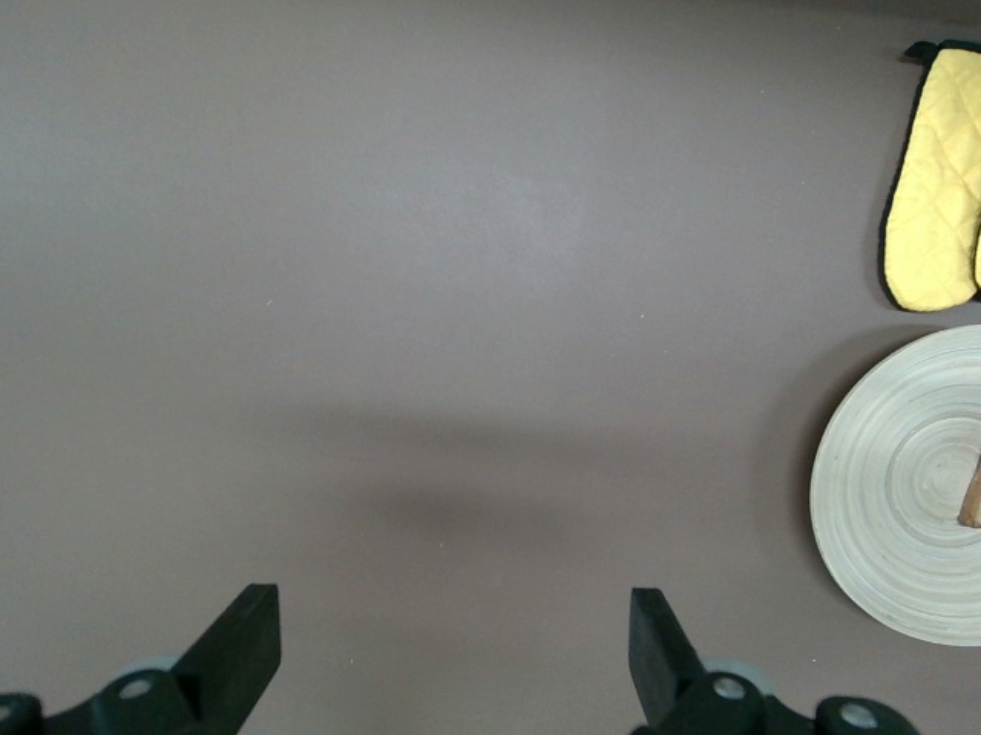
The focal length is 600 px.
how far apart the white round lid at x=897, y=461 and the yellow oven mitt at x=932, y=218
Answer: 22.3 cm
